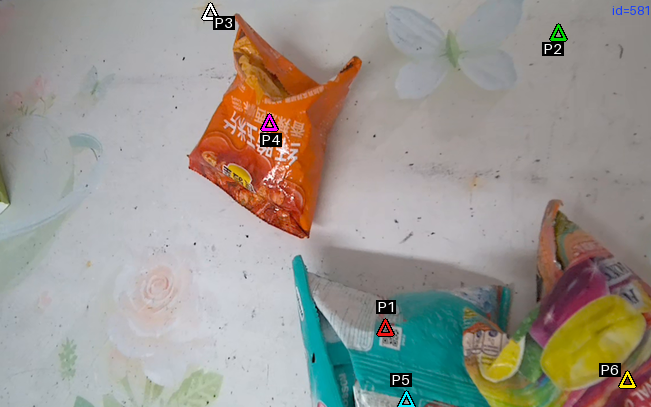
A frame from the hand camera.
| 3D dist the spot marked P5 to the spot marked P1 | 3.7 cm. |
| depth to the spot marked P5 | 20.0 cm. |
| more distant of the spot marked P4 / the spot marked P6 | The spot marked P4. |
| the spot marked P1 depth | 21.8 cm. |
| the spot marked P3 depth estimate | 41.0 cm. |
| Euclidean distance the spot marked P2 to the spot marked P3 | 31.6 cm. |
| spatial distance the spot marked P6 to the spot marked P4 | 24.6 cm. |
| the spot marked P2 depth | 29.5 cm. |
